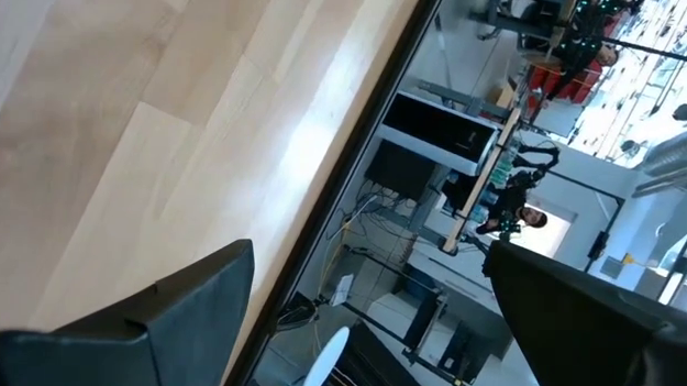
Q: Which is at less depth: the point at [210, 121] or the point at [20, 79]? Return JSON.
A: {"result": "point at [20, 79]"}
Q: As seen in the photo, which lies farther from the camera: the point at [608, 135] or the point at [489, 210]? Return JSON.
A: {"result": "point at [608, 135]"}
Q: I'd like the distance from the camera to the point at [484, 31]. Give it in metres. Return JSON.
A: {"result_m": 3.68}
Q: Camera-to-point at [608, 202] range (metres)? Return JSON.
A: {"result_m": 3.36}
